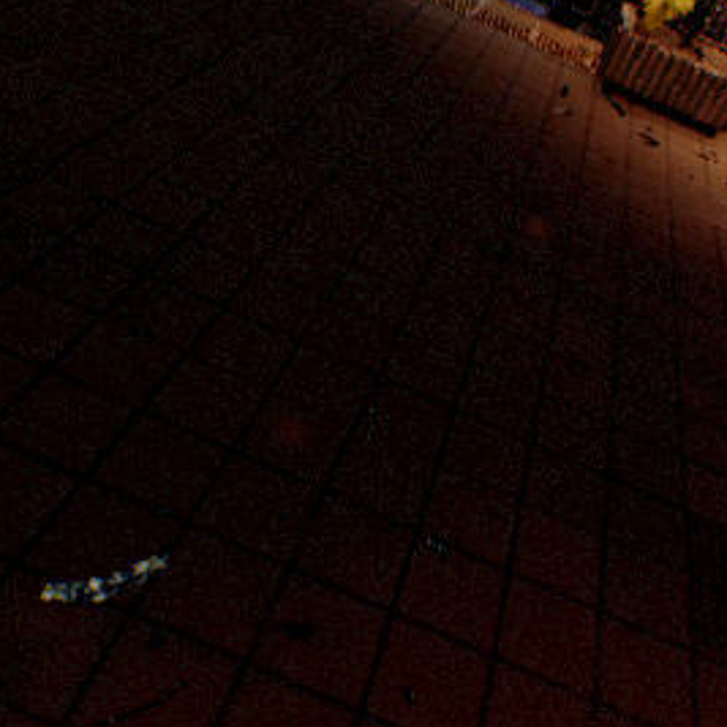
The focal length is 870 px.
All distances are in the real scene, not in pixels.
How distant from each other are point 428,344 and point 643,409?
0.90 metres

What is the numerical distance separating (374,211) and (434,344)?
2.92 feet

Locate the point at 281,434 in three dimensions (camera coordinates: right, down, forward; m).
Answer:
(-0.23, 0.21, 2.66)

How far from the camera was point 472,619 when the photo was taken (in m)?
2.36

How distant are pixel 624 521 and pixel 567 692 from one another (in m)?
0.73

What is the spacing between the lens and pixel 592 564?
104 inches

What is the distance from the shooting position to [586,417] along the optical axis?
125 inches

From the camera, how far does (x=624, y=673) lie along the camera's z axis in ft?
7.77

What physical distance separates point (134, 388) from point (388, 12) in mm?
4391

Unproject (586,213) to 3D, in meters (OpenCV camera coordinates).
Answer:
(1.21, -0.81, 4.56)

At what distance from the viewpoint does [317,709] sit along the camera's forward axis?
6.70 feet

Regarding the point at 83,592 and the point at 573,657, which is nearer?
the point at 83,592

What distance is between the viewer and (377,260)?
11.7 ft

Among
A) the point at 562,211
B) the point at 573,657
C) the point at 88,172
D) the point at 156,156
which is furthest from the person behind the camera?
the point at 562,211

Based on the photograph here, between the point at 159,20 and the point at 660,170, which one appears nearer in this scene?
the point at 159,20

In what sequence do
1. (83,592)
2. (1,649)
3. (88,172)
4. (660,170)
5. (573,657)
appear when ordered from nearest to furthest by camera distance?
1. (1,649)
2. (83,592)
3. (573,657)
4. (88,172)
5. (660,170)

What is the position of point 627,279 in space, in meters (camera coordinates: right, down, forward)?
(1.30, -0.42, 4.14)

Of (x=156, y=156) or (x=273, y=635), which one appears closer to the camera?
(x=273, y=635)

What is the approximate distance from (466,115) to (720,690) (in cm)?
359

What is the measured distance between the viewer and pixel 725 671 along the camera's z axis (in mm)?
2481

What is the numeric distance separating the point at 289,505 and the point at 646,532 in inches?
47.0

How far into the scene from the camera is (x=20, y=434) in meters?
2.37

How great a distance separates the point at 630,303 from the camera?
3959 millimetres
